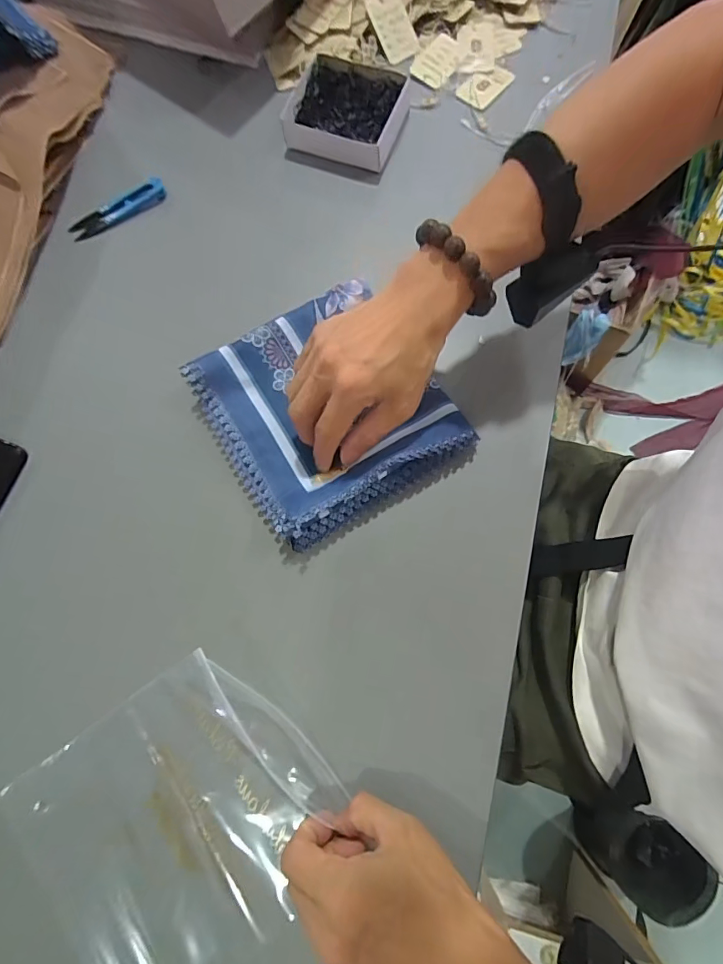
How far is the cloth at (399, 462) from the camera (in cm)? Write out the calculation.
Opposite edges: (249, 499), (441, 387)
Actual span ≈ 18.9 cm
Span in the image = √((441 - 249)² + (499 - 387)²) = 222 px
Focal length ≈ 440 px
Depth = focal length × actual span / span in the image = 440 × 18.9 / 222 = 37.5 cm
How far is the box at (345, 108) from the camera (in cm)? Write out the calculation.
Opposite edges: (290, 96), (402, 128)
Actual span ≈ 11.9 cm
Span in the image = √((402 - 290)² + (128 - 96)²) = 116 px
Depth = focal length × actual span / span in the image = 440 × 11.9 / 116 = 45.1 cm
